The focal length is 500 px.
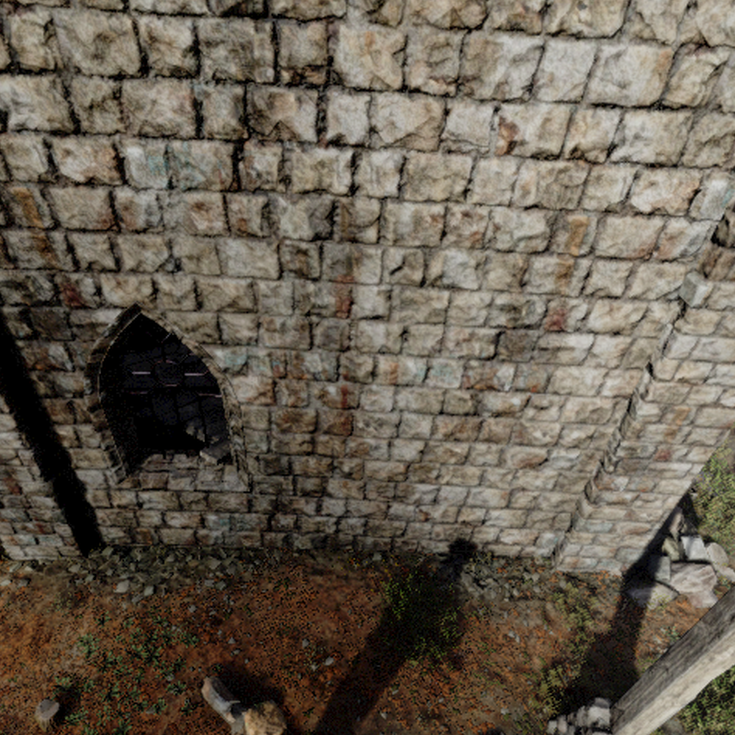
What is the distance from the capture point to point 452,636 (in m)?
7.47

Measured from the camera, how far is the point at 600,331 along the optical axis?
6.06 m

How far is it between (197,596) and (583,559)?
6447 millimetres

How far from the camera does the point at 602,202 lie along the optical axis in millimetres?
5178

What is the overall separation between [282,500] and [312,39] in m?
6.19

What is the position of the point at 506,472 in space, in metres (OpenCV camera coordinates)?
(2.09, 1.60, 7.50)

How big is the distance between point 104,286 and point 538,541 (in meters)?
7.69

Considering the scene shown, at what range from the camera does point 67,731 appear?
627 centimetres

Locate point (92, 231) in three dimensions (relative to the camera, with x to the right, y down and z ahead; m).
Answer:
(-2.95, -1.43, 5.30)

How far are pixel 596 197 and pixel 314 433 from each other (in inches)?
177

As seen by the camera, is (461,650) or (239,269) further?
(461,650)

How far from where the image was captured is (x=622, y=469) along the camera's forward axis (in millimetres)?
7023

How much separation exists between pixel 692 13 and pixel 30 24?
17.9ft

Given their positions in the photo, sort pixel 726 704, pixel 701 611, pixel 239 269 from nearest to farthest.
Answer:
pixel 239 269 < pixel 726 704 < pixel 701 611

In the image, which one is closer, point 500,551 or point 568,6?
point 568,6

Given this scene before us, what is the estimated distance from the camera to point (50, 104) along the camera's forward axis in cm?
458

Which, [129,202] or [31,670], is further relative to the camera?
[31,670]

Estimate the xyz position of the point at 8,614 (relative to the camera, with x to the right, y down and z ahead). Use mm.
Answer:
(-5676, 3917, 7493)

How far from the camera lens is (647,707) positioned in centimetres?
494

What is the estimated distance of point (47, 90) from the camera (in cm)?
452

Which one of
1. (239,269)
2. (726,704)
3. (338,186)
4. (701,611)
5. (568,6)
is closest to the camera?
(568,6)

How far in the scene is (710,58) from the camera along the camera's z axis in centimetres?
445

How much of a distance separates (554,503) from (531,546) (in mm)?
1173
